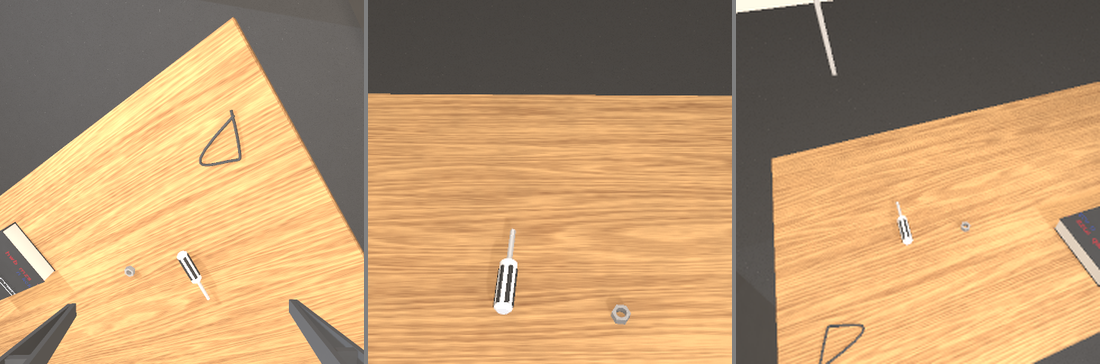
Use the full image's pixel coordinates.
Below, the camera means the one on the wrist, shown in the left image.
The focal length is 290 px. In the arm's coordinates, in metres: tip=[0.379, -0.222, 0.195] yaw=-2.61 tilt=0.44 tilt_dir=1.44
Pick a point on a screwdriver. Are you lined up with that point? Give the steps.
Screwdriver: at (191, 270)
Spot straight below the gripper: (248, 123)
Error right in the image ≈ -0.065 m
Error up in the image ≈ -0.232 m
Image right, in the arm's axes = (cos(yaw), sin(yaw)) = (cos(-2.61), sin(-2.61)) = (-0.862, -0.507)
Image up, in the arm's axes = (-sin(yaw), cos(yaw)) = (0.507, -0.862)
Move = error right * image right + error up * image up = -0.065 * (-0.862, -0.507) + (-0.232) * (0.507, -0.862) = (-0.062, 0.233) m
Target = tip + move = (0.379, -0.222) + (-0.062, 0.233) = (0.317, 0.011) m
Distance to move = sqrt((-0.062)^2 + 0.233^2) = 0.241 m
Lined up (within 0.02 m)? 0.241 >= 0.02, so no
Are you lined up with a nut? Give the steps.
Nut: at (128, 271)
Spot straight below the gripper: (248, 123)
Error right in the image ≈ -0.183 m
Error up in the image ≈ -0.276 m
Image right, in the arm's axes = (cos(yaw), sin(yaw)) = (cos(-2.61), sin(-2.61)) = (-0.862, -0.507)
Image up, in the arm's axes = (-sin(yaw), cos(yaw)) = (0.507, -0.862)
Move = error right * image right + error up * image up = -0.183 * (-0.862, -0.507) + (-0.276) * (0.507, -0.862) = (0.018, 0.331) m
Target = tip + move = (0.379, -0.222) + (0.018, 0.331) = (0.397, 0.109) m
Distance to move = sqrt(0.018^2 + 0.331^2) = 0.331 m
Lined up (within 0.02 m)? 0.331 >= 0.02, so no
